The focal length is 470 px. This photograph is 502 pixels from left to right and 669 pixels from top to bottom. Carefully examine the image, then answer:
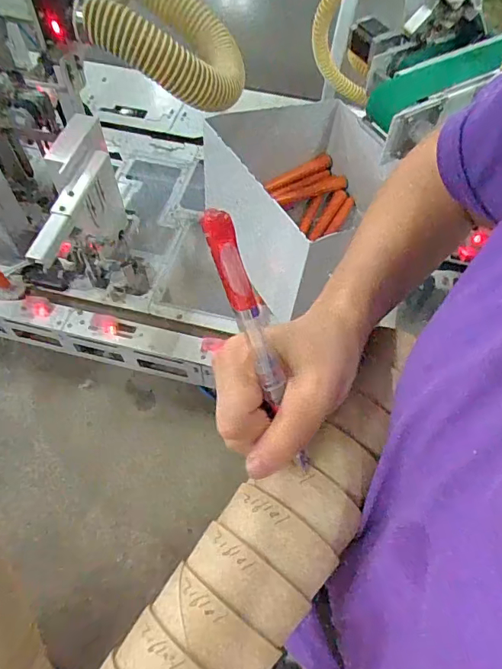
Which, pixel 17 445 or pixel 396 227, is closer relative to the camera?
pixel 396 227

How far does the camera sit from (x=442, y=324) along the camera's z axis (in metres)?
0.235

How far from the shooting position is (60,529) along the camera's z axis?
1.201 meters

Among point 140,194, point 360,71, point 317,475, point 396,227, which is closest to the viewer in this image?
point 317,475

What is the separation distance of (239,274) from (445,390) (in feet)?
0.359

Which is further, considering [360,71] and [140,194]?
[140,194]

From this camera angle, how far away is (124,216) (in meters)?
1.265

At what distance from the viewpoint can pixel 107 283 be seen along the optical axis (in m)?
1.155

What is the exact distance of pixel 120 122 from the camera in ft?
5.245

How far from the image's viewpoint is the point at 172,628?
0.779ft

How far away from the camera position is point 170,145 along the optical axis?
57.81 inches

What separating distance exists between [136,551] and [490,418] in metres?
1.168

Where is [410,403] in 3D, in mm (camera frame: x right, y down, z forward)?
(78, 34, 232)

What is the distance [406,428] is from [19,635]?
478mm

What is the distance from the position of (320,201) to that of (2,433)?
1049 mm

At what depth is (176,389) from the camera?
140.2 centimetres

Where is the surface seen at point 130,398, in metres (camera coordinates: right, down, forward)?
(-0.350, 0.185, 1.386)

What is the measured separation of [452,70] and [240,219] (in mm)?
580

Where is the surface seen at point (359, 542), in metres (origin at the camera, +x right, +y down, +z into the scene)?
(0.062, 0.118, 0.269)

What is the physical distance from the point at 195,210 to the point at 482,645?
1282 mm

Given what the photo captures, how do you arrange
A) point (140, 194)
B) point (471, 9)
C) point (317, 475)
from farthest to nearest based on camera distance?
1. point (140, 194)
2. point (471, 9)
3. point (317, 475)

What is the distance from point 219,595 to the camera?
0.786 ft
